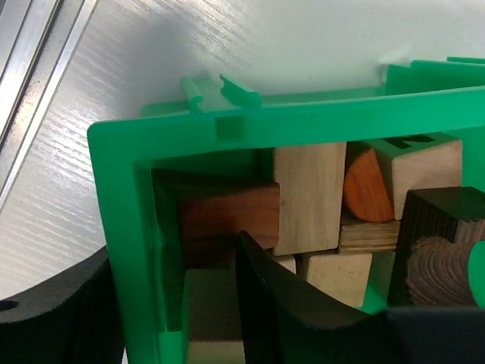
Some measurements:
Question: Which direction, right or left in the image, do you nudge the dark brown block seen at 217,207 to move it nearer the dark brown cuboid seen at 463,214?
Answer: right

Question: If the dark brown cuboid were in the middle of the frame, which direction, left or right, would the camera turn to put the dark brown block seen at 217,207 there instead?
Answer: left

